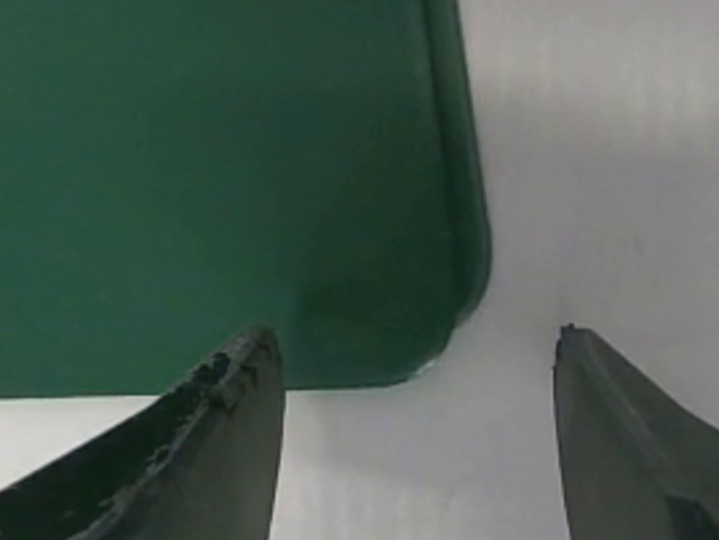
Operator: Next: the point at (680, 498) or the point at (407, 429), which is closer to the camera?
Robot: The closer one is the point at (680, 498).
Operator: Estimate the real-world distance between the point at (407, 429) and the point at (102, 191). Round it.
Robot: 6 cm or so.
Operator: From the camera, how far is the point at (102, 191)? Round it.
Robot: I'd estimate 18 cm.
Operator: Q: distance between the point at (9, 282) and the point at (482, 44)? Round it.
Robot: Approximately 9 cm.
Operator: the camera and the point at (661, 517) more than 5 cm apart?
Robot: yes
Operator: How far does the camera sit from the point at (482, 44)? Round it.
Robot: Depth: 15 cm.
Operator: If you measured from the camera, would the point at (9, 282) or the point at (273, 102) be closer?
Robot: The point at (273, 102), by the look of it.
